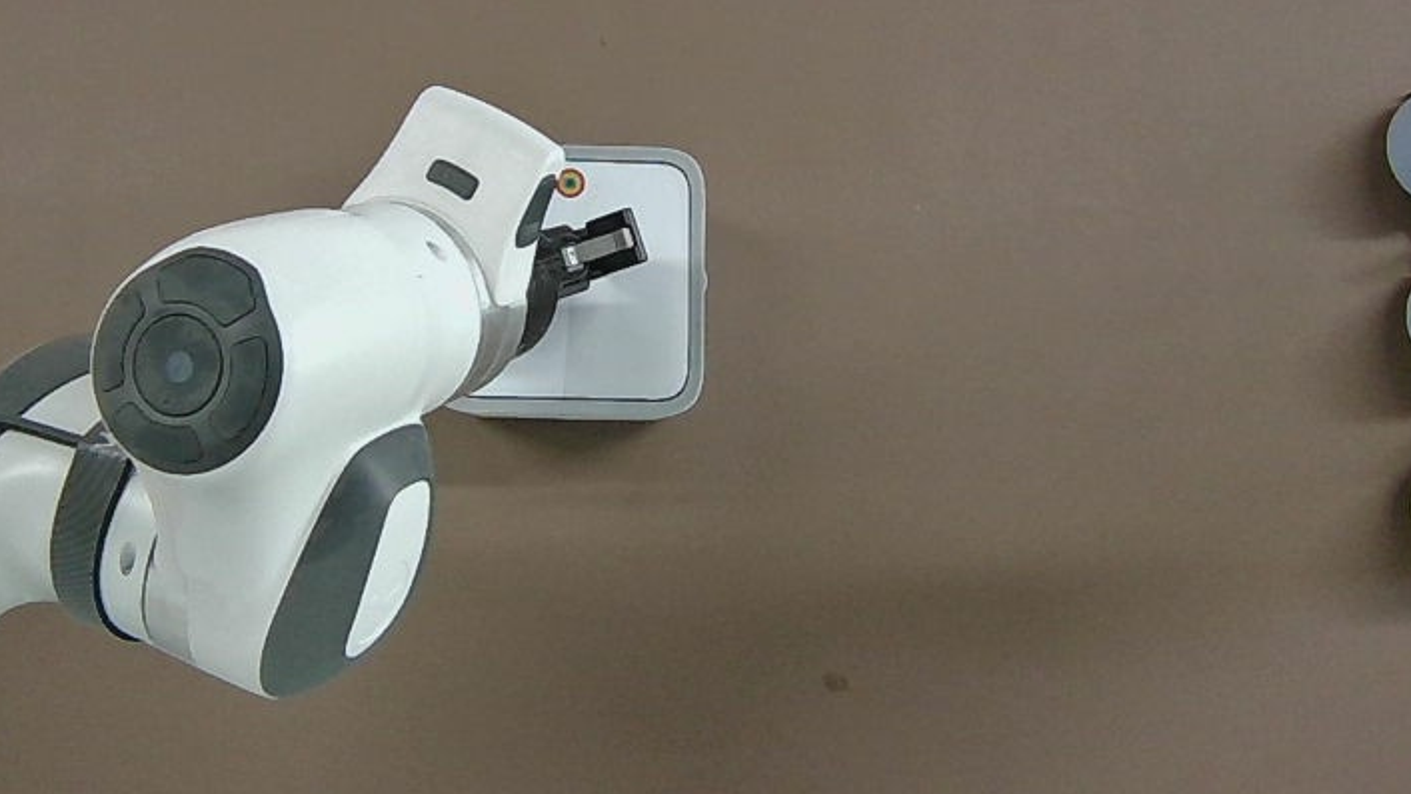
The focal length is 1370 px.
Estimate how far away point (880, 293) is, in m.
0.883
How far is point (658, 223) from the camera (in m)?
0.766
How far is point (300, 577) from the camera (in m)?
0.473
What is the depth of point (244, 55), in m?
0.896
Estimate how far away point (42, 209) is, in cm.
88.5
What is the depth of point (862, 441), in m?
0.871
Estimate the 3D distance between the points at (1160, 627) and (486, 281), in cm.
54.5
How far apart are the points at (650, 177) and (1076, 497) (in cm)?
34.7
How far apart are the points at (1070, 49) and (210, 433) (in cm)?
67.3
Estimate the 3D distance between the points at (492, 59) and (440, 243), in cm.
39.0
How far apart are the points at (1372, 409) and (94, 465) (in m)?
0.778
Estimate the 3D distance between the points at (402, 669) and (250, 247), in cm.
47.3
